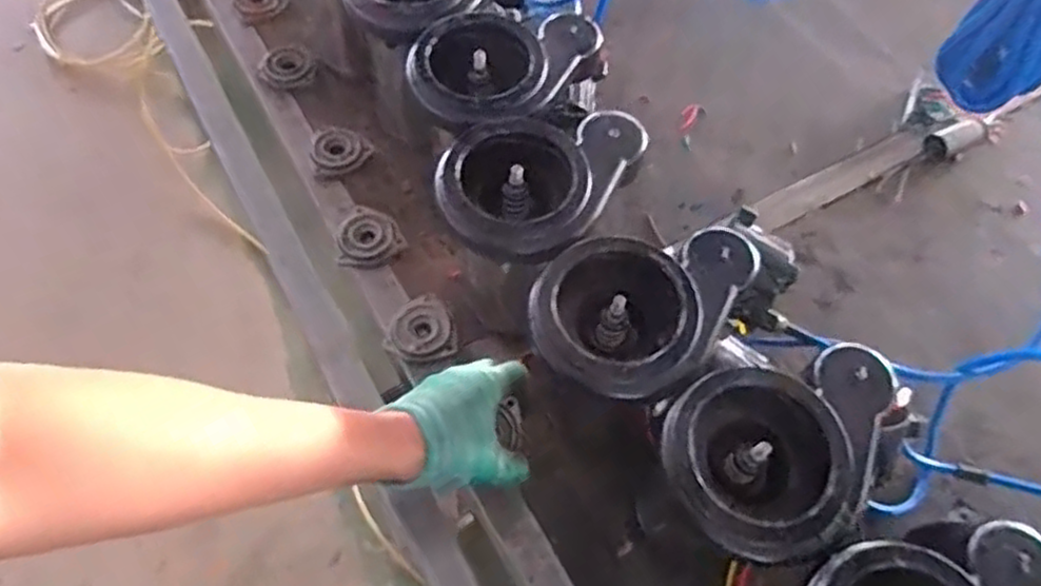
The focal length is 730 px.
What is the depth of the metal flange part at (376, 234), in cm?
72.2
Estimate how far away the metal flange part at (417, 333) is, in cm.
67.5
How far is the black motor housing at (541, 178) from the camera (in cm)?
57.4
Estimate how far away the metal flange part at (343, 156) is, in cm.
77.7
